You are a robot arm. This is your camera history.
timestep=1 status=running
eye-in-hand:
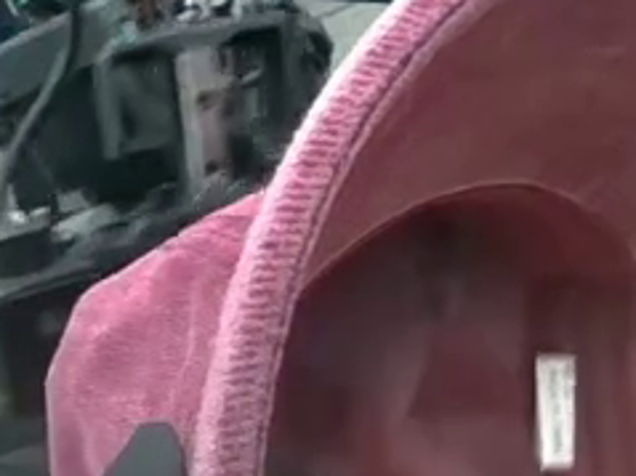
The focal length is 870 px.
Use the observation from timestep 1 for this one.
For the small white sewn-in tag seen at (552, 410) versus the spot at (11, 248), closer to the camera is the small white sewn-in tag seen at (552, 410).
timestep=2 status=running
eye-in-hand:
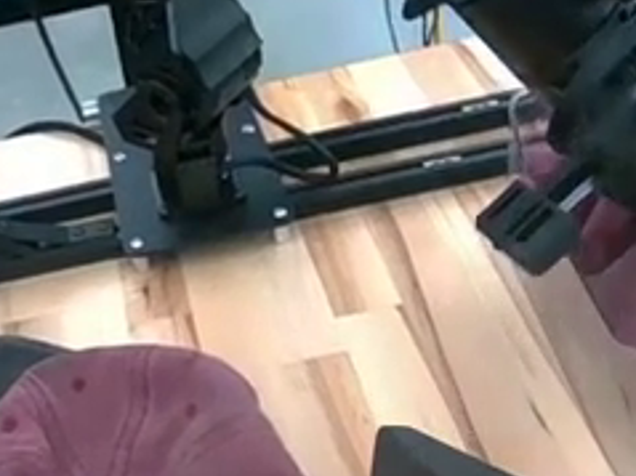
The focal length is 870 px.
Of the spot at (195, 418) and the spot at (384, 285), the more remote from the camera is the spot at (384, 285).
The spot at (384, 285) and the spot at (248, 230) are 10.5 cm apart.
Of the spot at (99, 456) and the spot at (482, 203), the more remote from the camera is the spot at (482, 203).
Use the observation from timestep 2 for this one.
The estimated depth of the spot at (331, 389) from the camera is 55.8 cm.
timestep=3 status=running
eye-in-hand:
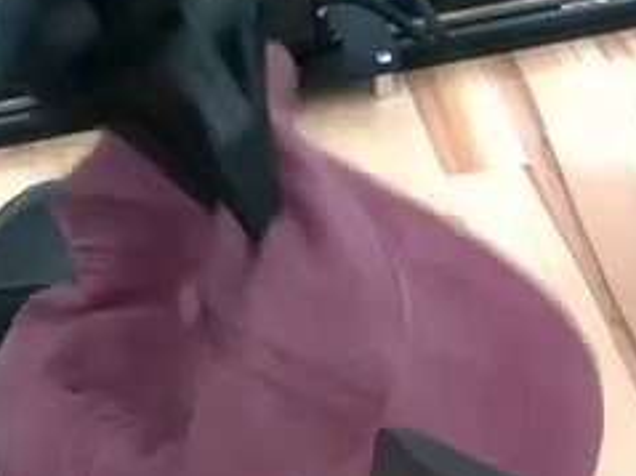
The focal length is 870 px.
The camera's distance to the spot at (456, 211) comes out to 50.8 cm.
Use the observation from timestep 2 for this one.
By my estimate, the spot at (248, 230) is 64.4 cm from the camera.
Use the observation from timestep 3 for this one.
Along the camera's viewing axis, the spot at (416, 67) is 60.1 cm out.
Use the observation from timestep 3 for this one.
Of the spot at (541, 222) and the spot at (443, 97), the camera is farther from the spot at (443, 97).
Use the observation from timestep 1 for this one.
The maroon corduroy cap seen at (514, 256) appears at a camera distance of 17.8 cm.
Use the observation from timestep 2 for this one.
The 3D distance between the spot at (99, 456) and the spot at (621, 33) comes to 32.5 cm.
